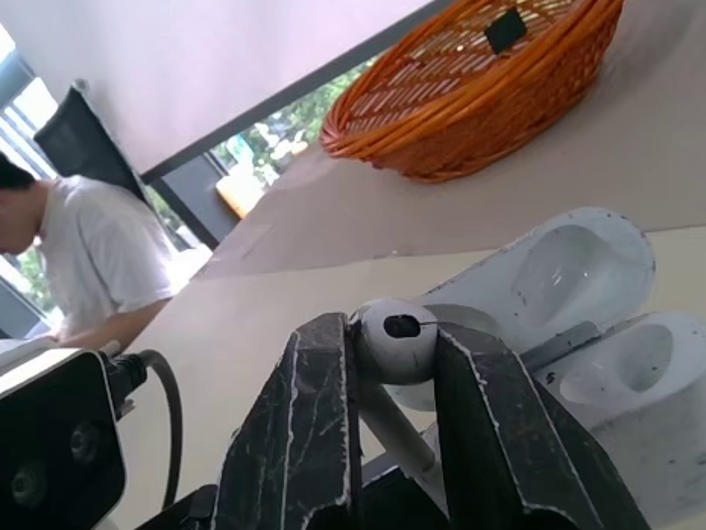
Is the white earbud at (393,337) further back in the scene than the point at (93,466)?
=> No
Is the point at (81,486) further back in the scene than the point at (422,465)?
=> Yes
Is the point at (687,474) further back in the scene than the point at (390,137)?
=> No
Is the point at (404,120) further back in the scene than the point at (363,190)?
=> No
Distance from the point at (363,190) to the white earbud at (393,337)?
=> 46.4 centimeters
Any idea how far the point at (390,137) is from the point at (93,466)?
=> 32.3 centimeters
